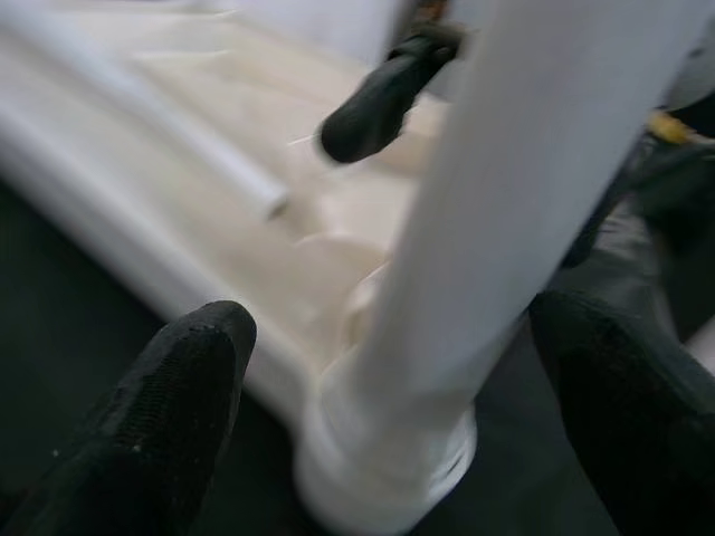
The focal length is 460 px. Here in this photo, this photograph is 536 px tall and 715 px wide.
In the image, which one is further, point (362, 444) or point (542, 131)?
point (362, 444)

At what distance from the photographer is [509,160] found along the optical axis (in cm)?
7.8

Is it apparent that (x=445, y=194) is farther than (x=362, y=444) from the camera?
No

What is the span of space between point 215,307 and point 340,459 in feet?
0.237

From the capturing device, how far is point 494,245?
87 millimetres

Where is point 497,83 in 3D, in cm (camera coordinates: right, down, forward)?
(2.3, -3.1, 7.6)

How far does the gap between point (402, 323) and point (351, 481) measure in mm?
69

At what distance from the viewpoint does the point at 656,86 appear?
0.072 metres

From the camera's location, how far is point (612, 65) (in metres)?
0.069

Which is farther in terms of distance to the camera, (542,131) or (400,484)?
(400,484)

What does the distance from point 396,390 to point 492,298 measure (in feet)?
0.124

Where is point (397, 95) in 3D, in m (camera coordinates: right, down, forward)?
(0.015, -0.071, 0.186)

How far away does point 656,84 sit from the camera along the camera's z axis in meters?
0.072

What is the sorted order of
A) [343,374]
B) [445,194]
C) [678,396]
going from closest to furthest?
[678,396], [445,194], [343,374]

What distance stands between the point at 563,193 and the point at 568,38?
0.025 m

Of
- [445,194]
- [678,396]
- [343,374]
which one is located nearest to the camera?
[678,396]

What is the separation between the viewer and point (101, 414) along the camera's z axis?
0.201ft

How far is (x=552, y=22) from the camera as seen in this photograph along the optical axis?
6.9 centimetres

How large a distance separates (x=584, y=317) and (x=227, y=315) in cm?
6.6

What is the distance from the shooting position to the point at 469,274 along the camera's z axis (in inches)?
3.54

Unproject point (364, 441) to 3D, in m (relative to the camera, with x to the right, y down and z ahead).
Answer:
(0.001, 0.051, 0.132)

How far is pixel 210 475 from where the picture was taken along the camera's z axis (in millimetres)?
76
